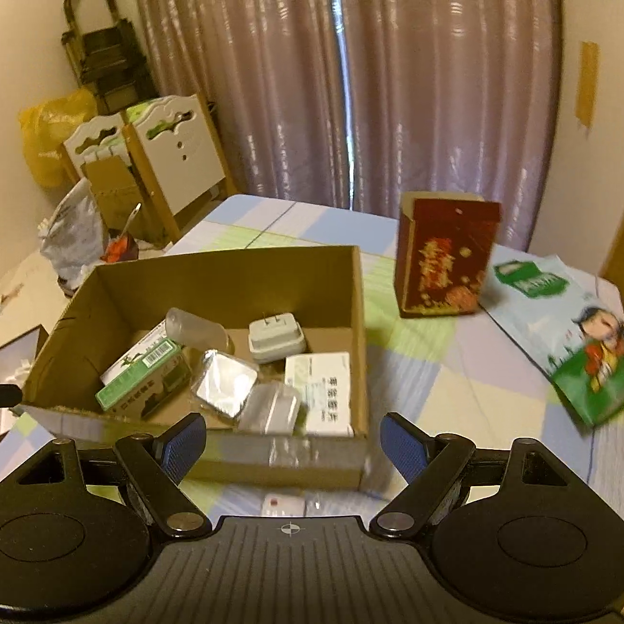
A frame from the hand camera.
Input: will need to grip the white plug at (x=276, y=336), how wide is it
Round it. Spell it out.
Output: Six centimetres.
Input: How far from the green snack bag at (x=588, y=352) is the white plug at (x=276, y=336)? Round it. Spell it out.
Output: Thirty-six centimetres.
